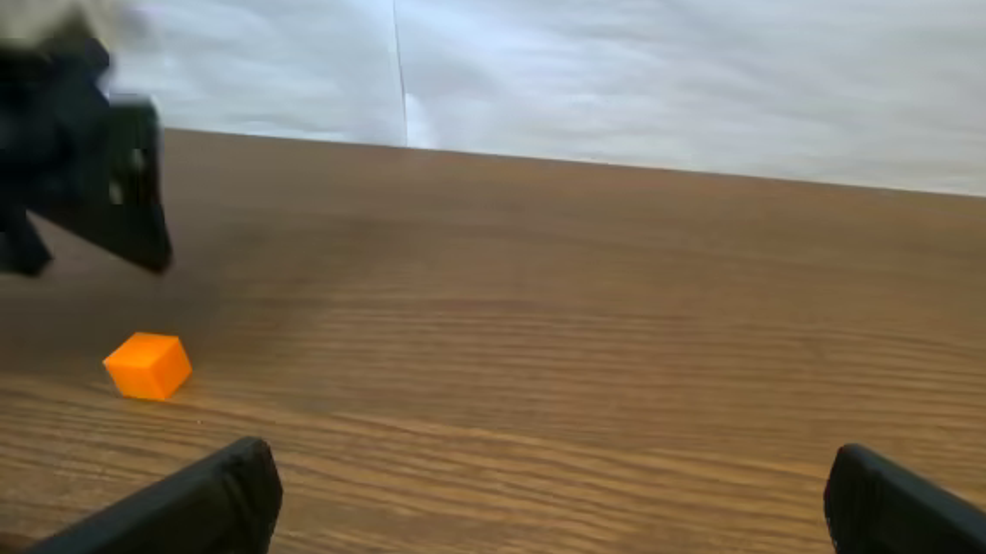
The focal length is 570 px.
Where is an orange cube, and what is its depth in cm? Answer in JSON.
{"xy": [146, 364], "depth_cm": 30.6}
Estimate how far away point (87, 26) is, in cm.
25.9
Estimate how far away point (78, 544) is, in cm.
6.5
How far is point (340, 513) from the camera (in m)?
0.26
